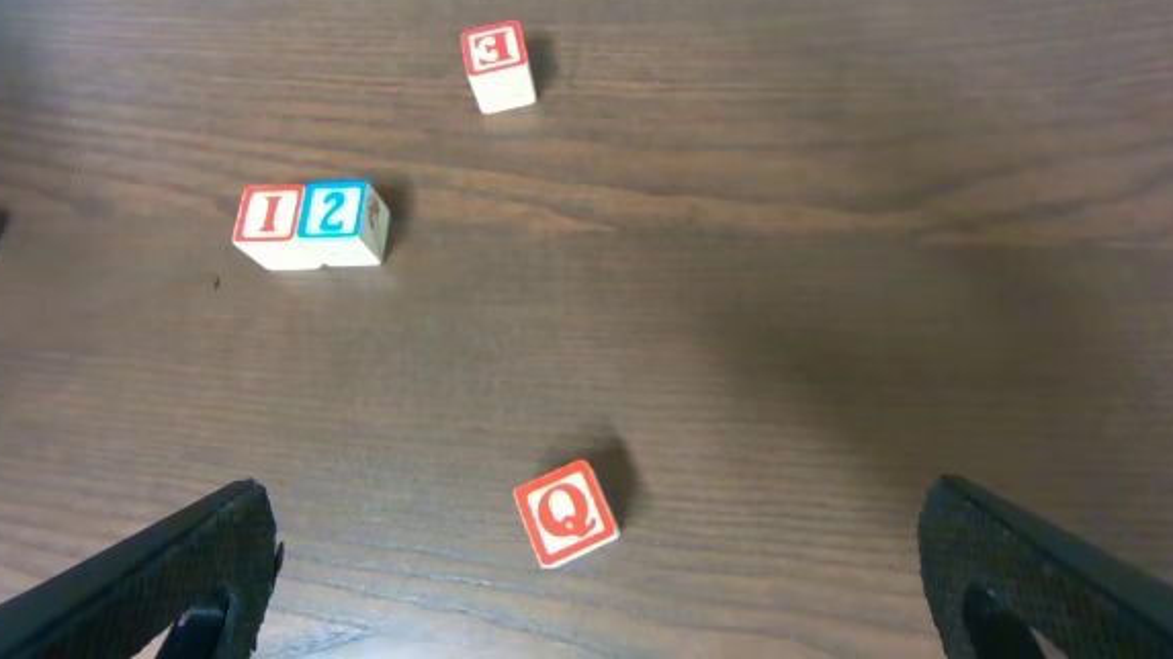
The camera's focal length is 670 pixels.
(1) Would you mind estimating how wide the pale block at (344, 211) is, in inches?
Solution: Looks like 1.5 in.
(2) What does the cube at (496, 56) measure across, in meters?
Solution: 0.031 m, roughly.
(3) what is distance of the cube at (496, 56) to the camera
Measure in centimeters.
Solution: The cube at (496, 56) sits about 32.5 cm away.
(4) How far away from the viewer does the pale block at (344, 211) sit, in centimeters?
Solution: About 29.8 cm from the camera.
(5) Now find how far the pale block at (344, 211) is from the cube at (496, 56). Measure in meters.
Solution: About 0.105 m, straight-line.
